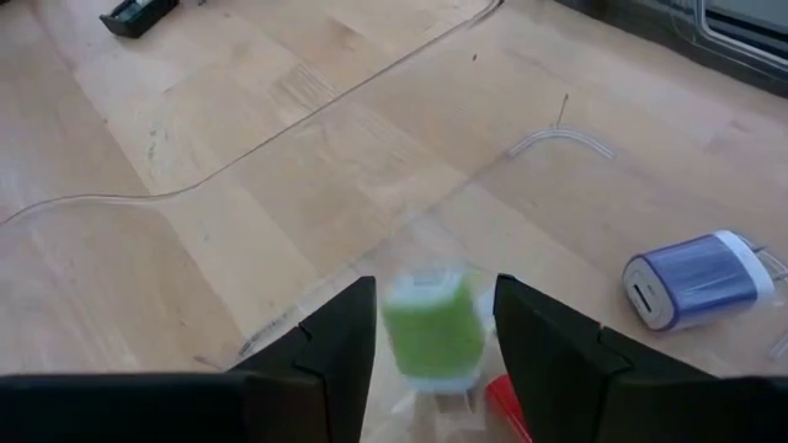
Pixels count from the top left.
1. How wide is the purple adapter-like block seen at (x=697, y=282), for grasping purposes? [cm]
3
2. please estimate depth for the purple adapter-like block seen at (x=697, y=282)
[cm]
14
